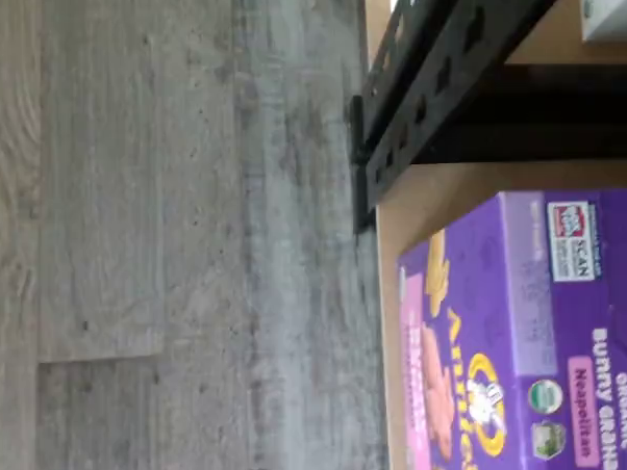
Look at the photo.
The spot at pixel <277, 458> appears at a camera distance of 43.9 cm.
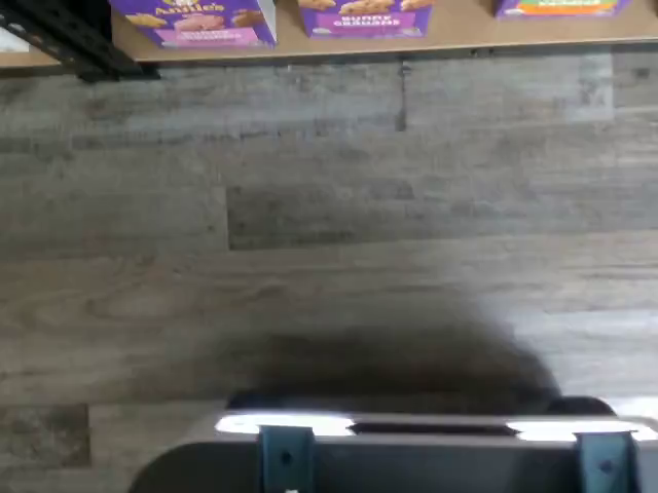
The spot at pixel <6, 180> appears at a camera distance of 83.4 cm.
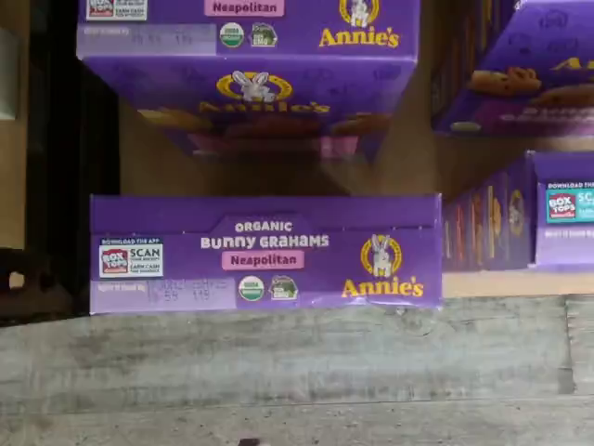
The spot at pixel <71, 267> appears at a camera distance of 35.4 cm.
